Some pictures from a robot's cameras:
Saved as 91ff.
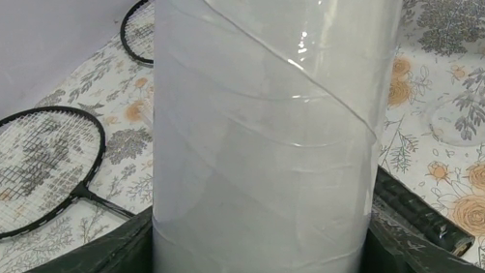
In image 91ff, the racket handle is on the left.
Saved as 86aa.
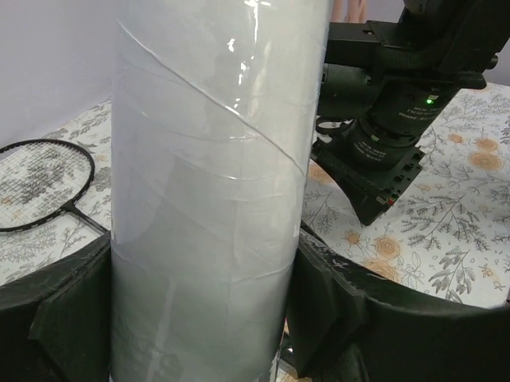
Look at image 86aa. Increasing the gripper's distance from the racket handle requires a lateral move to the right.
